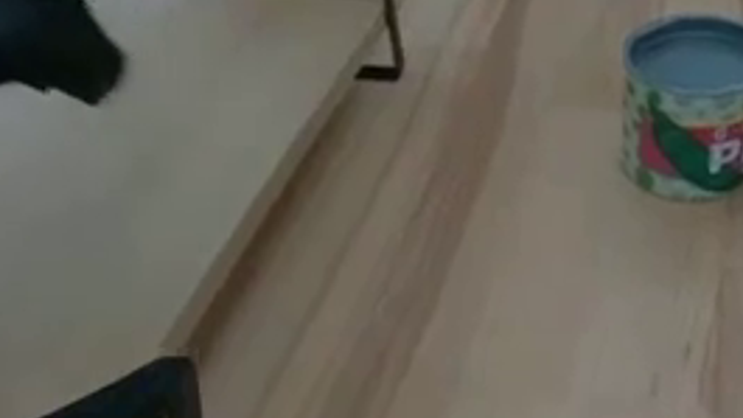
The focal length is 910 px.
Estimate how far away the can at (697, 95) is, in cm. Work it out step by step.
Physical size ≈ 8.1 cm
Edge pixels: (692, 200), (701, 18)
Size in pixels = √((701 − 692)² + (200 − 18)²) = 182 px
Distance = focal length × physical size ÷ size in pixels = 910 × 8.1 ÷ 182 = 40.5 cm
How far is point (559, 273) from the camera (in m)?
0.384
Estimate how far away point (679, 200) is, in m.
0.409
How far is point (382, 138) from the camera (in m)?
0.464
